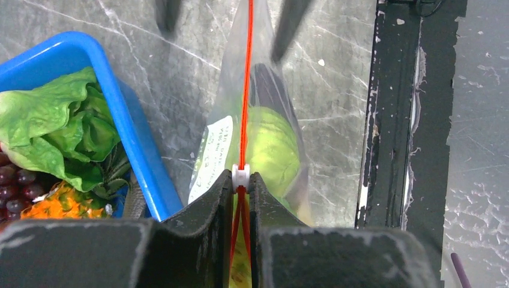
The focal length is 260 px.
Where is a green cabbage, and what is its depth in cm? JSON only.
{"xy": [59, 135], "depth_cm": 28.0}
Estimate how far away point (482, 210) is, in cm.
35.5
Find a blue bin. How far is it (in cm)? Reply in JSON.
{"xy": [71, 51], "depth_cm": 30.9}
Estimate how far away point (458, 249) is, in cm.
35.5
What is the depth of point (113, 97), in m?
0.290
